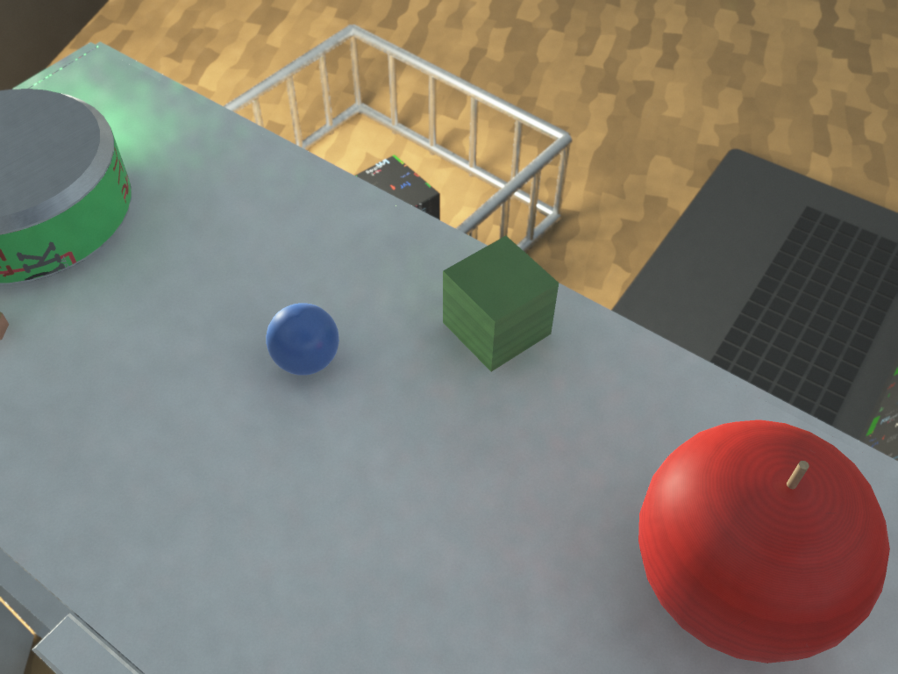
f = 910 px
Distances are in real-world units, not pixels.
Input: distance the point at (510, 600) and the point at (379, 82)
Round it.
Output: 34 inches
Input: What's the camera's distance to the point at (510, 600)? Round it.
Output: 11 inches
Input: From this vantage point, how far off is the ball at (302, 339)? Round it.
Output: 12 inches
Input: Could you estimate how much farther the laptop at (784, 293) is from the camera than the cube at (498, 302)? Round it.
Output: 21 inches
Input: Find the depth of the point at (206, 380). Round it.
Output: 13 inches
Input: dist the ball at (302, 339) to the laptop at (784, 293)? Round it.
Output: 25 inches
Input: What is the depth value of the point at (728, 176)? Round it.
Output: 37 inches
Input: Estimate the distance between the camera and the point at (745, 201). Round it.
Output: 36 inches
